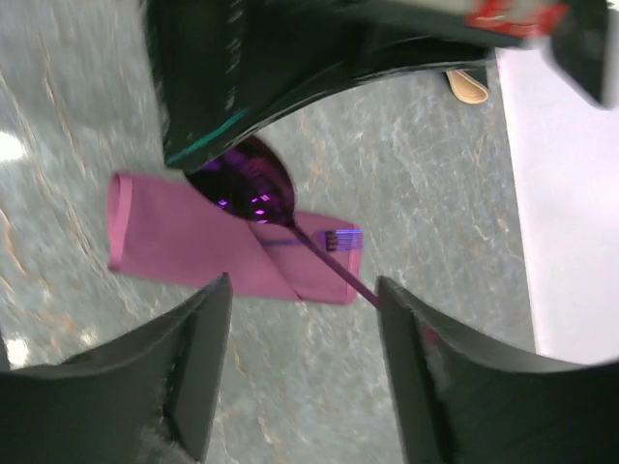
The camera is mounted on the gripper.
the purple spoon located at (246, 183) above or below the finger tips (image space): above
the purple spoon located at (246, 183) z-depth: 0.153m
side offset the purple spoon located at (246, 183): 0.023m to the left
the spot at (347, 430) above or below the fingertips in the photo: below
